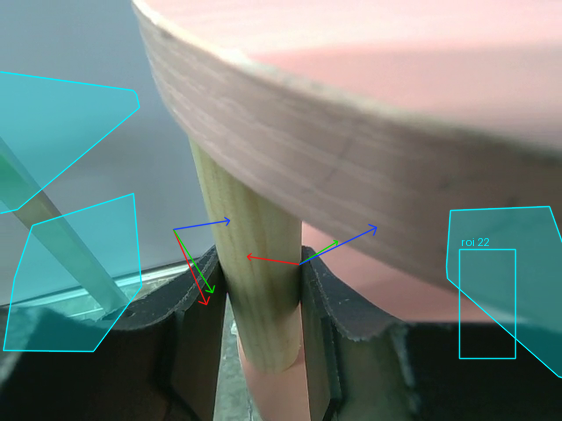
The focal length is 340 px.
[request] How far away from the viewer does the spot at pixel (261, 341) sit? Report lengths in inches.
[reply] About 5.8 inches.
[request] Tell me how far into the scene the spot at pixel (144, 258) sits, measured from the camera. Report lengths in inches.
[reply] About 17.3 inches.
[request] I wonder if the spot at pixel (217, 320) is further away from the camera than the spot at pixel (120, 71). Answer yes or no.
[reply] No.
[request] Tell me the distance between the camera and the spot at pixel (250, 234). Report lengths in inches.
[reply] About 4.0 inches.
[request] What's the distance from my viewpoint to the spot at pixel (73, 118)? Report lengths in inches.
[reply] About 11.3 inches.
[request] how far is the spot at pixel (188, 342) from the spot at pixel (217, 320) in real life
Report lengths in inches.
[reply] About 1.4 inches.
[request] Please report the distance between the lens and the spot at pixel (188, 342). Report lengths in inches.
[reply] About 3.1 inches.
